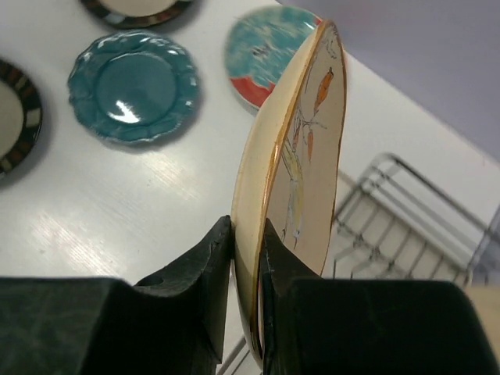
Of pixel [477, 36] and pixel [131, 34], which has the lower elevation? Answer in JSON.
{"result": "pixel [131, 34]"}
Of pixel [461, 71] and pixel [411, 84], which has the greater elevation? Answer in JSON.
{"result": "pixel [461, 71]"}
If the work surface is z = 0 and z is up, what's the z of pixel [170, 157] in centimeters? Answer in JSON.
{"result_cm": 0.0}
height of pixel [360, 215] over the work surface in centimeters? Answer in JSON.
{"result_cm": 2.9}
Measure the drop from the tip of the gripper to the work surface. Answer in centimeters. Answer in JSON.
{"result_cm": 33.5}
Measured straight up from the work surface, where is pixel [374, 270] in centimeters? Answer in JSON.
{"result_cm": 2.6}
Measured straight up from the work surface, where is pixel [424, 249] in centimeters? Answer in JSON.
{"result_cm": 3.2}
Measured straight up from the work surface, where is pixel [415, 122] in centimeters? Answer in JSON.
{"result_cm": 0.0}
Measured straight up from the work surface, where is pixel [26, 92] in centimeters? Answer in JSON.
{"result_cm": 1.8}
